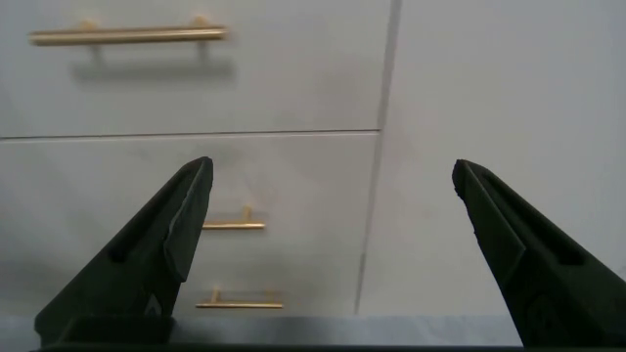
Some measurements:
[INFO] distance camera to the spot at pixel (503, 317) (inches): 27
[INFO] greater camera distance (the spot at pixel (284, 54), the spot at pixel (359, 219)): spot at pixel (359, 219)
[INFO] the spot at pixel (298, 273) distance to camera (inches): 22
[INFO] the spot at pixel (589, 76) distance to camera (inches): 12
[INFO] the spot at pixel (286, 66) depth estimate (inches): 12
